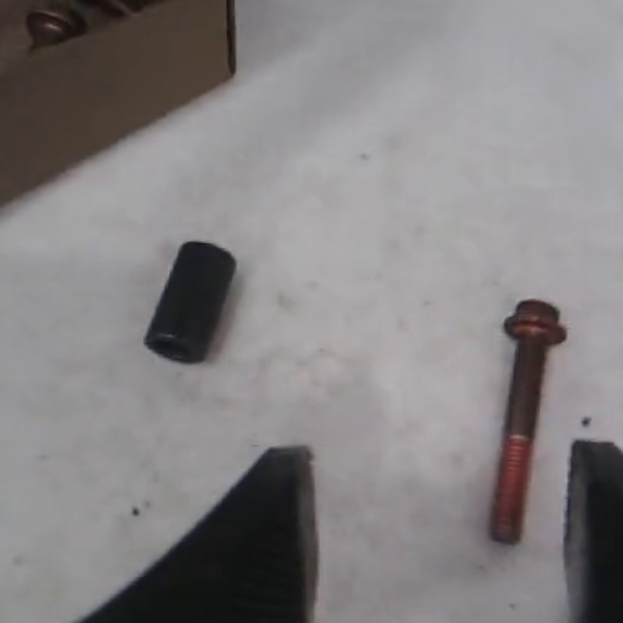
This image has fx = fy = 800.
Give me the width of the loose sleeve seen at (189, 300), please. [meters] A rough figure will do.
0.02 m
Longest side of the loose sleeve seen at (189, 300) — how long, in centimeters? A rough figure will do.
4 cm
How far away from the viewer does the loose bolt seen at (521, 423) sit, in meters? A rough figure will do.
0.25 m
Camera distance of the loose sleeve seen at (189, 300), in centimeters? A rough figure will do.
24 cm
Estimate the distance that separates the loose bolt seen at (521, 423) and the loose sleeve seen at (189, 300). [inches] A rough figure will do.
4 in
